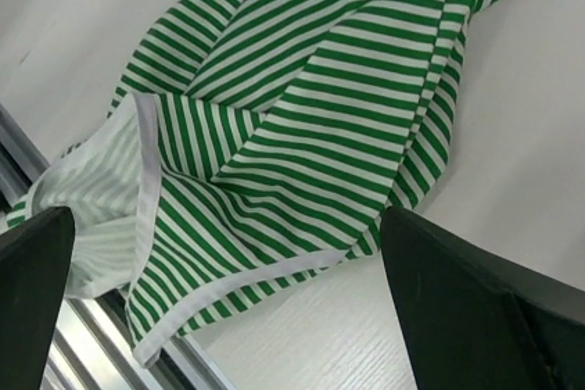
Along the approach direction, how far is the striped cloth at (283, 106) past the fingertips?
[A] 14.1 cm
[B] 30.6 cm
A
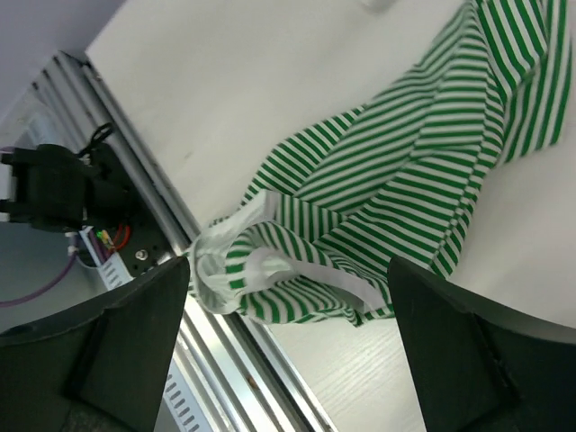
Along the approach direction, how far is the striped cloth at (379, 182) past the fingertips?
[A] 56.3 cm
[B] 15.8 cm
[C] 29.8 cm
B
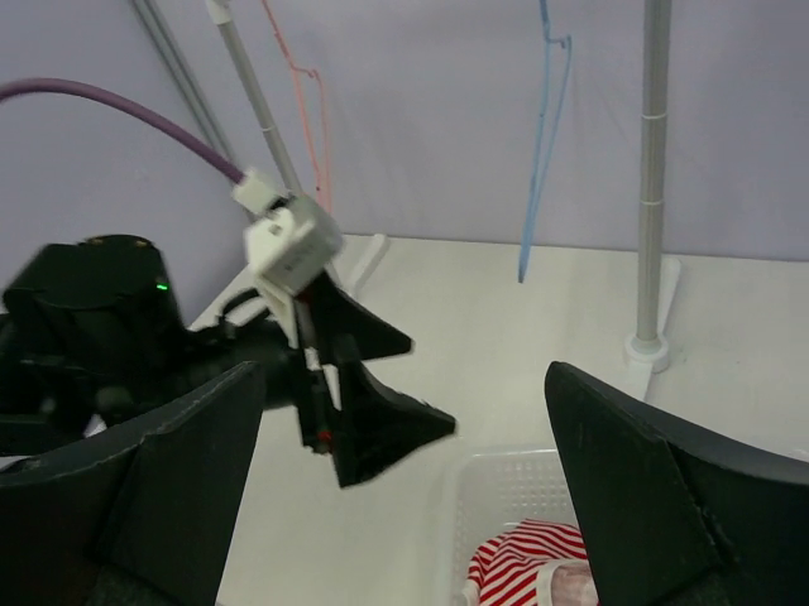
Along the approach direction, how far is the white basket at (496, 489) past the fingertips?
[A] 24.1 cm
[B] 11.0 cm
B
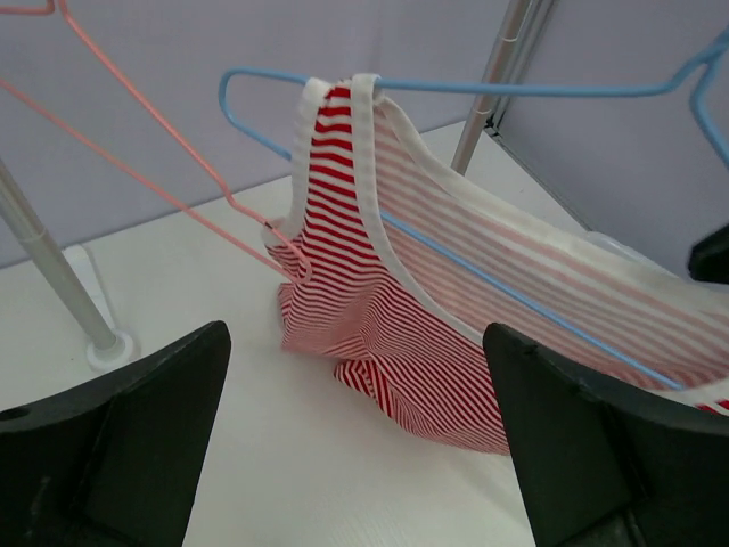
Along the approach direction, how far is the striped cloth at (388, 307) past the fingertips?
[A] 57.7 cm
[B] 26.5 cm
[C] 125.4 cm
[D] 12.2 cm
D
